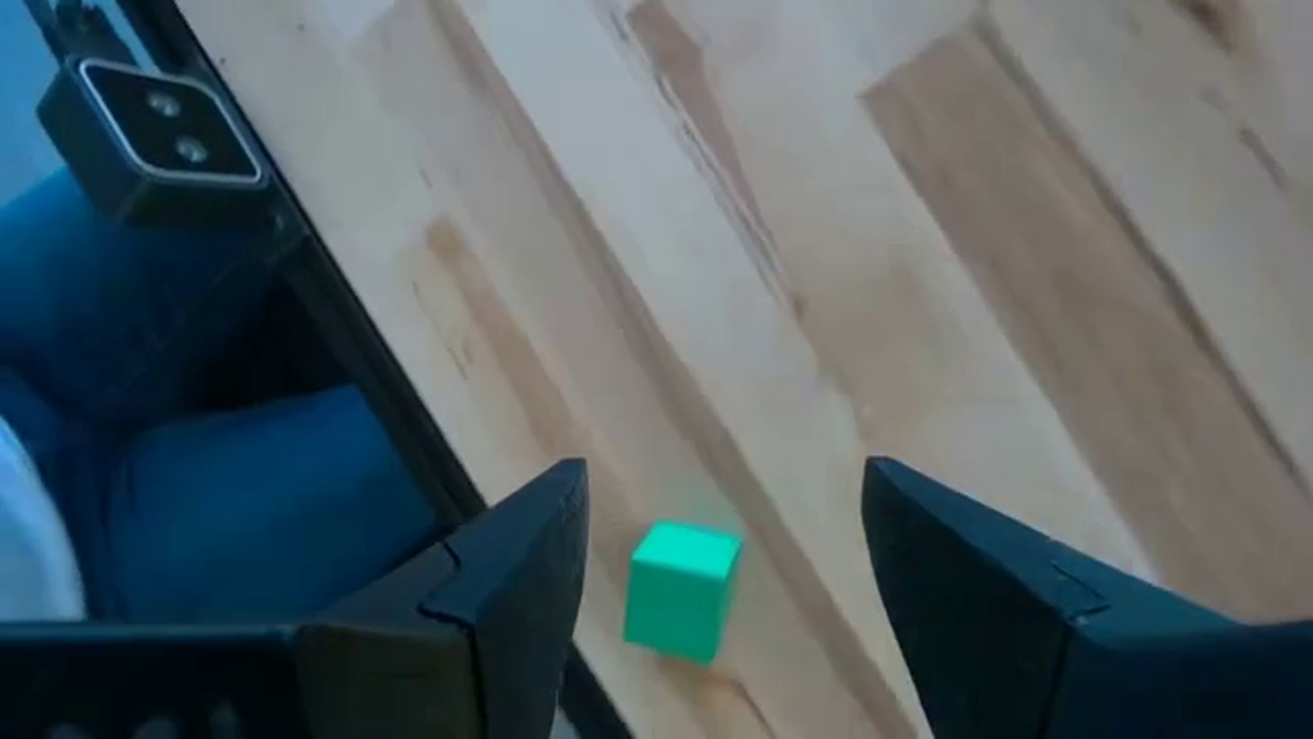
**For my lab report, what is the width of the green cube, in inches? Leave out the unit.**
1.3

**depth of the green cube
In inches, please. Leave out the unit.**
7.9

